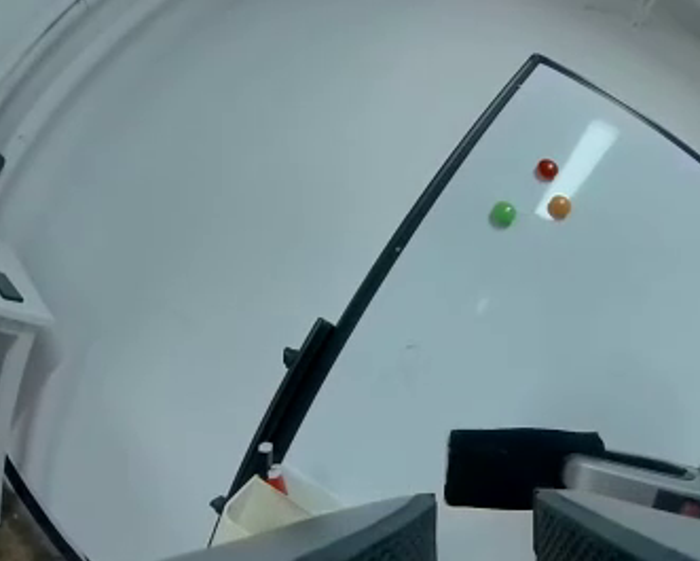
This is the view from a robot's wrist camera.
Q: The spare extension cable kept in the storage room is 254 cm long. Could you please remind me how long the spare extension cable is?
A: The spare extension cable is 254 cm long.
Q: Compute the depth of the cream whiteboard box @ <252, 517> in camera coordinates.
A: 25.9 cm
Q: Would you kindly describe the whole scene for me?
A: A whiteboard appears tilted in the view against a plain white wall, with a few small round colored magnets near its upper corner. A cream container with marker-like items sits by the board's lower edge. The gripper's jaws are at the bottom of the view, close to a black block-shaped object.
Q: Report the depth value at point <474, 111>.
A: 43.9 cm
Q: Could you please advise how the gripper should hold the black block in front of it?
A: Grip opposite sides gently but firmly.
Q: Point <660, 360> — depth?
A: 25.9 cm
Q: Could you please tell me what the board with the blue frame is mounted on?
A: The board's frame is actually black rather than blue, and it is against a white wall.
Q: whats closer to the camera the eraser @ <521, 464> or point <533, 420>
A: the eraser @ <521, 464>
